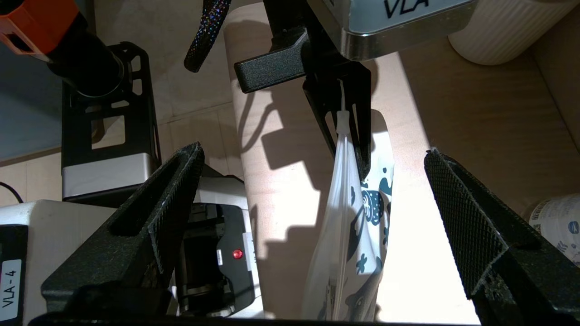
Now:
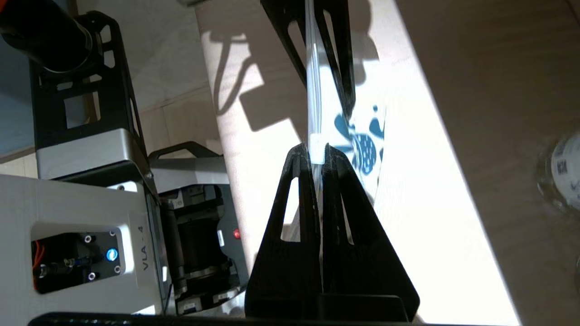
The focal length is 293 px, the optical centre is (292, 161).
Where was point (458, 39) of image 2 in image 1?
[456, 107]
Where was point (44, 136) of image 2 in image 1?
[70, 154]
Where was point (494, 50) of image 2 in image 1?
[485, 119]
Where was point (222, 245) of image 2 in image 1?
[220, 264]
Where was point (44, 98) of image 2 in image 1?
[73, 118]
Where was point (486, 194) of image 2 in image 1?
hidden
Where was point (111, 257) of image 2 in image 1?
hidden
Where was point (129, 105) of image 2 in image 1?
[152, 131]
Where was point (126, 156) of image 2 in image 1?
[146, 180]
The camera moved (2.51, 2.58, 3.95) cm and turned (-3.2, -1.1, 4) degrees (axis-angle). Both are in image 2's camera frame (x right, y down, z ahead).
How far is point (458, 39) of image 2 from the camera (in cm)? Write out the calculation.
Same point in image 1: (456, 107)
Lens distortion: small
Without the rotation = (456, 107) rotated by (3.2, 1.1, -4) degrees = (461, 77)
Parallax in y = 77 - 39 = 38 px
Pixels from centre = 77 - 161 = -84 px
Depth = (focal length * move down - pixels from centre * move ahead) / parallax = (293 * 2.58 - (-84) * 3.95) / 38 = (755.94 - (-331.8)) / 38 = 1087.74 / 38 = 28.6 cm
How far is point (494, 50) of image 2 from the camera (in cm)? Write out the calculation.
Same point in image 1: (485, 119)
Lens distortion: small
Without the rotation = (485, 119) rotated by (3.2, 1.1, -4) degrees = (491, 88)
Parallax in y = 88 - 50 = 38 px
Pixels from centre = 88 - 161 = -73 px
Depth = (focal length * move down - pixels from centre * move ahead) / parallax = (293 * 2.58 - (-73) * 3.95) / 38 = (755.94 - (-288.35)) / 38 = 1044.29 / 38 = 27.5 cm
